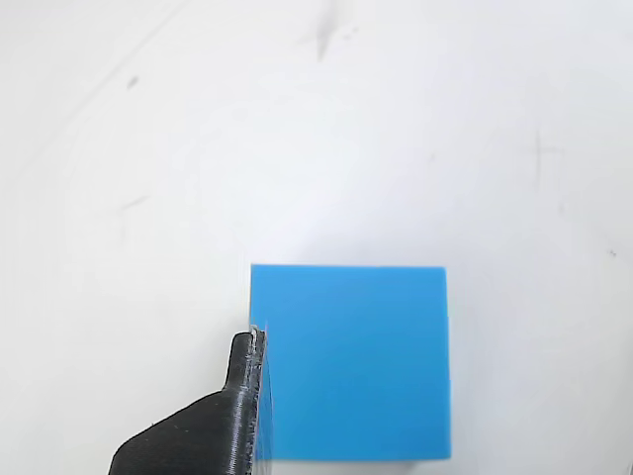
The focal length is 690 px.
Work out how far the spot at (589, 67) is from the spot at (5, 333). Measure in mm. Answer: 279 millimetres
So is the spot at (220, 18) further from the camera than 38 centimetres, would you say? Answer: No
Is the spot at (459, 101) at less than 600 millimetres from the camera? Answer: Yes
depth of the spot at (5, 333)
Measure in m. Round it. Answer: 0.24 metres
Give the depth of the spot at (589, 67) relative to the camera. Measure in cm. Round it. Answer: 28 centimetres
